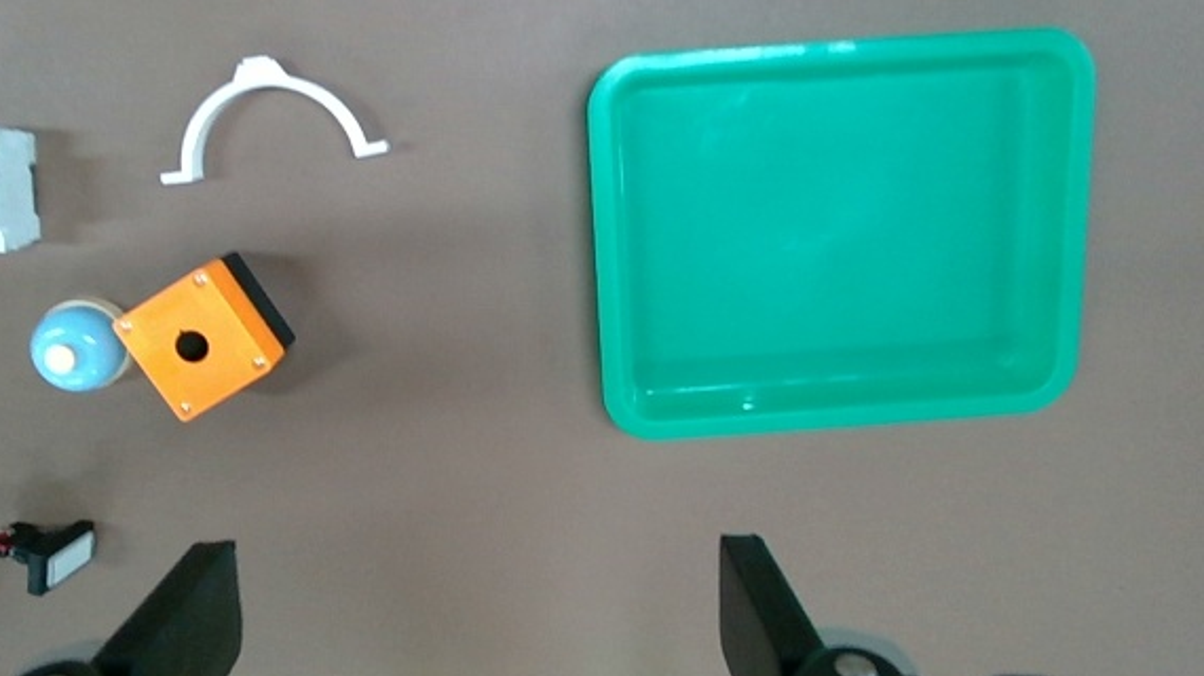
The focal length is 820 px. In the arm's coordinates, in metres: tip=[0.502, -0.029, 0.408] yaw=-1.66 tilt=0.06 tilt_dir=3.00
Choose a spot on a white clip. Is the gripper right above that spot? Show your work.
White clip: pixel (258, 72)
Spot straight below the gripper: (513, 236)
Error right in the image ≈ -0.165 m
Error up in the image ≈ 0.113 m
Image right, in the arm's axes = (cos(yaw), sin(yaw)) = (cos(-1.66), sin(-1.66)) = (-0.089, -0.996)
Image up, in the arm's axes = (-sin(yaw), cos(yaw)) = (0.996, -0.089)
Move = error right · image right + error up · image up = -0.165 · (-0.089, -0.996) + 0.113 · (0.996, -0.089) = (0.127, 0.154) m
Goal = tip + move = (0.502, -0.029) + (0.127, 0.154) = (0.629, 0.125) m
Distance to move = √(0.127² + 0.154²) = 0.200 m
Lined up (within 0.02 m)? 0.200 ≥ 0.02, so no
